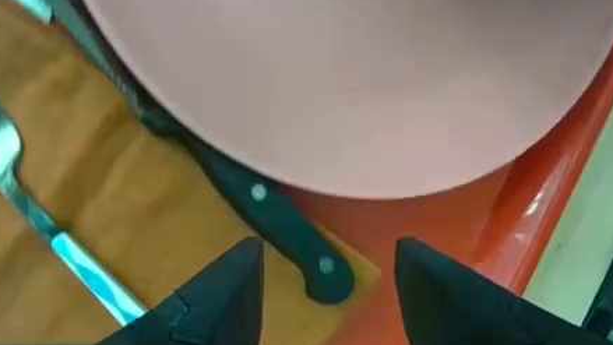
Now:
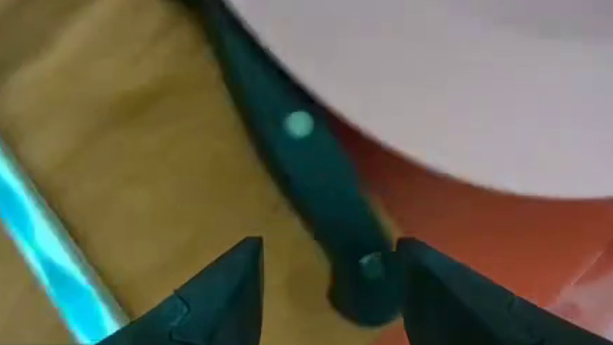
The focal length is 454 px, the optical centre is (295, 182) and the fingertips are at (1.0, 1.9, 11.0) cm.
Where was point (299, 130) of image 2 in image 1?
[259, 195]
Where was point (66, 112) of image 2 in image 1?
[119, 220]
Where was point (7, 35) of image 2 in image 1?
[78, 185]
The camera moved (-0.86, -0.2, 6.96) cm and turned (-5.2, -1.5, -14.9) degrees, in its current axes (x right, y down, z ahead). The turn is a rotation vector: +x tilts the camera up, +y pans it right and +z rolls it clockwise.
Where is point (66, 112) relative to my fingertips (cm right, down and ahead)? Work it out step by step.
Match in image 1: (119, 220)
Lens distortion: small
Corrected for the turn = (119, 220) rotated by (5.2, 1.5, 14.9) degrees = (134, 134)
Parallax in x = 134 − 66 = 68 px
Pixels from centre = 134 − 295 = -161 px
Depth = (focal length × move right − pixels from centre × move ahead) ÷ parallax = (454 × (-0.86) − (-161) × 6.96) ÷ 68 = (-390.44 − (-1120.56)) ÷ 68 = 730.12 ÷ 68 = 10.7 cm
Right of the camera = (x − centre x) × depth ÷ focal length = (66 − 295) × 10.7 ÷ 454 = -5.4 cm
Down from the camera = (y − centre y) × depth ÷ focal length = (112 − 182) × 10.7 ÷ 454 = -1.6 cm
Offset = (right, down, depth) − fingertips = (-5.4, -1.6, 10.7) − (1.0, 1.9, 11.0) = (-6.4, -3.5, -0.3) cm
Between the fingers? no
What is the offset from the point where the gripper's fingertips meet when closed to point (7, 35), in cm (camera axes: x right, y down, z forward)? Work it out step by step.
Match in image 1: (78, 185)
Lens distortion: small
Corrected for the turn = (78, 185) rotated by (5.2, 1.5, 14.9) degrees = (102, 90)
Parallax in x = 102 − 7 = 95 px
Pixels from centre = 102 − 295 = -193 px
Depth = (focal length × move right − pixels from centre × move ahead) ÷ parallax = (454 × (-0.86) − (-193) × 6.96) ÷ 95 = (-390.44 − (-1343.28)) ÷ 95 = 952.84 ÷ 95 = 10.0 cm
Right of the camera = (x − centre x) × depth ÷ focal length = (7 − 295) × 10.0 ÷ 454 = -6.3 cm
Down from the camera = (y − centre y) × depth ÷ focal length = (35 − 182) × 10.0 ÷ 454 = -3.2 cm
Offset = (right, down, depth) − fingertips = (-6.3, -3.2, 10.0) − (1.0, 1.9, 11.0) = (-7.3, -5.1, -1.0) cm
Between the fingers? no
